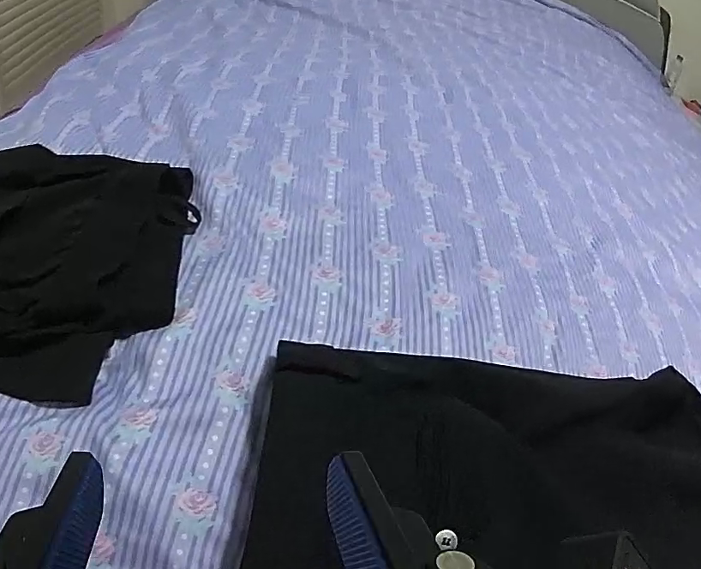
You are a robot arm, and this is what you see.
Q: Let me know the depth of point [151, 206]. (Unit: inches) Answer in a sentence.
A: In camera coordinates, point [151, 206] has a depth of 15.8 in.
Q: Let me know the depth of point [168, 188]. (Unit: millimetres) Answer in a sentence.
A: Point [168, 188] sits 436 mm from the camera.
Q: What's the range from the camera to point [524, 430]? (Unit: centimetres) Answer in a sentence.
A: The camera is separated from point [524, 430] by 34.8 cm.
